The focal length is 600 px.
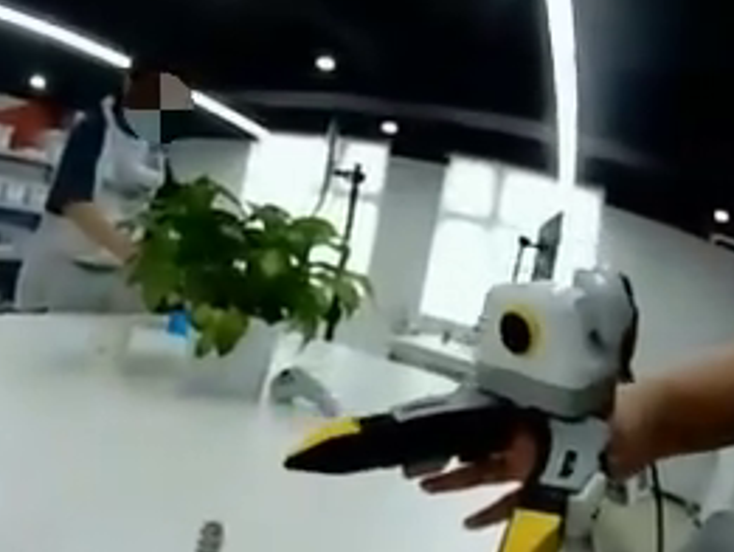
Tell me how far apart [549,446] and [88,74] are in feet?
19.288

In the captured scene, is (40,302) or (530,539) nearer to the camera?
(530,539)

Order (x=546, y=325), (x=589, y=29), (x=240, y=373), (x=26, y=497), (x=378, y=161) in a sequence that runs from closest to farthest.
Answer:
(x=546, y=325), (x=26, y=497), (x=240, y=373), (x=589, y=29), (x=378, y=161)

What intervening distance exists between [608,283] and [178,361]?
89.7 cm

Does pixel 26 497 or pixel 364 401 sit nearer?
pixel 26 497

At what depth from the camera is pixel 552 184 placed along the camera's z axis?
5013mm

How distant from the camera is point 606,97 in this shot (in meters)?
3.886

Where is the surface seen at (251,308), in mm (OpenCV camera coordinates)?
(-171, 48, 875)

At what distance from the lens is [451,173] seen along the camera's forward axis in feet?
17.257

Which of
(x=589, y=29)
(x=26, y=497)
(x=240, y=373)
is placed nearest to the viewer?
(x=26, y=497)

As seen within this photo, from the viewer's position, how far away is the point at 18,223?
420.6 centimetres

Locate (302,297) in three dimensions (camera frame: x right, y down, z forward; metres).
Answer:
(-0.099, 0.033, 0.907)

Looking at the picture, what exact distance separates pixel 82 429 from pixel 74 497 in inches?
7.07

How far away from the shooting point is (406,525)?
21.13 inches

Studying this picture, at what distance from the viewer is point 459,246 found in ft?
16.876

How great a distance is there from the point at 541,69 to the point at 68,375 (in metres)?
4.130

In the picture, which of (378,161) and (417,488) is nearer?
(417,488)

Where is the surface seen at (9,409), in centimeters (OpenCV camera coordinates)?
(-38.8, 13.4, 55.3)

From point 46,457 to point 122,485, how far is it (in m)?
0.082

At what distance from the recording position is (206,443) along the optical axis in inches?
24.36

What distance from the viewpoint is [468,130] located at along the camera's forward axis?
5.182 metres

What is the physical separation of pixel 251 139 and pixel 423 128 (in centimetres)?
164.7

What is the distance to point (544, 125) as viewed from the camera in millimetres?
4804
